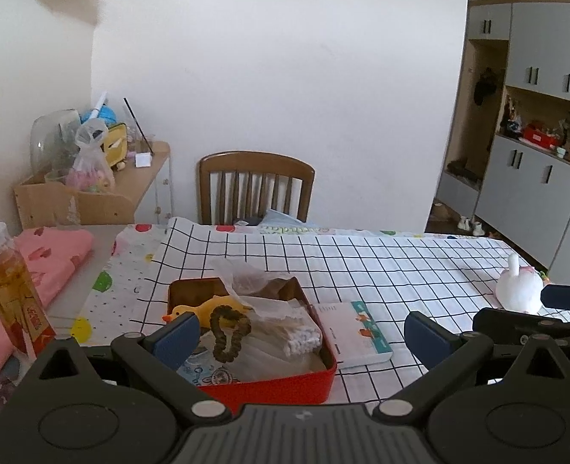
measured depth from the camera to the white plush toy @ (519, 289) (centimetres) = 46.4
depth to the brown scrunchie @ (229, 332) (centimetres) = 35.3
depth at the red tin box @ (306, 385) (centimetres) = 30.7
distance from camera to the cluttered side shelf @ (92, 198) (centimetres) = 63.8
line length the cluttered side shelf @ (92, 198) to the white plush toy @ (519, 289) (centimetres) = 90.9
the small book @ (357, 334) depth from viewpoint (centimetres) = 41.3
